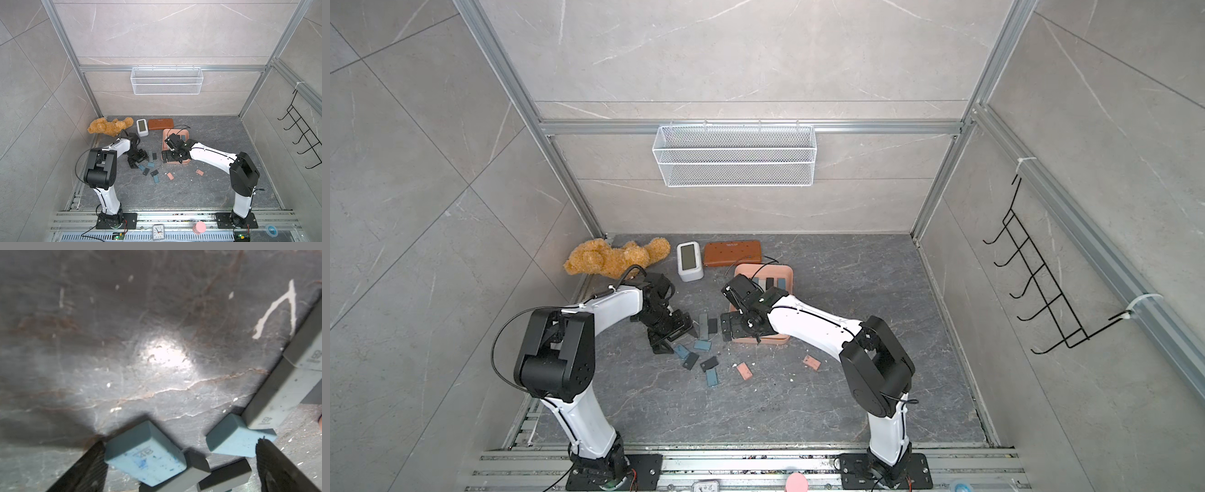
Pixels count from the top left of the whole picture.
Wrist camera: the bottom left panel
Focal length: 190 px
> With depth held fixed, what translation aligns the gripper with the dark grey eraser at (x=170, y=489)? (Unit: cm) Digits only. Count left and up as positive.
(0.8, -4.9)
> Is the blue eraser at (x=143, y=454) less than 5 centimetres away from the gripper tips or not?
yes
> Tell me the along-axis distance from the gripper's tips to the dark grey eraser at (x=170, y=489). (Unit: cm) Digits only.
1.0
